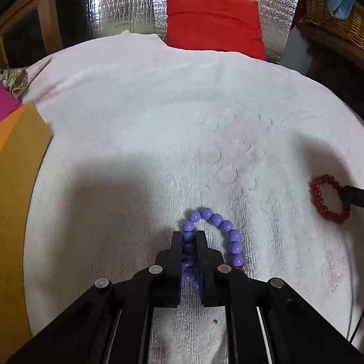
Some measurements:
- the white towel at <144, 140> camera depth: 0.173 metres
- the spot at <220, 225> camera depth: 0.124 metres
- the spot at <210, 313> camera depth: 0.090 metres
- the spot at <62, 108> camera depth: 0.237 metres
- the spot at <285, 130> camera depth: 0.186 metres
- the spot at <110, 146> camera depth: 0.169 metres
